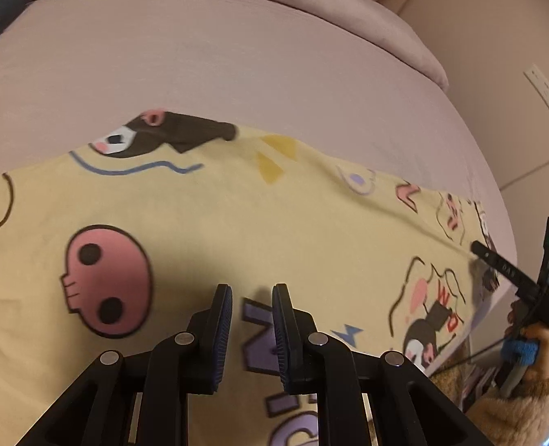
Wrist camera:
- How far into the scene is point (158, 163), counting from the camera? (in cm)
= 12.8
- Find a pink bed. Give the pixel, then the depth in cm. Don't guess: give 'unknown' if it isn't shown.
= (217, 69), 19.1 cm
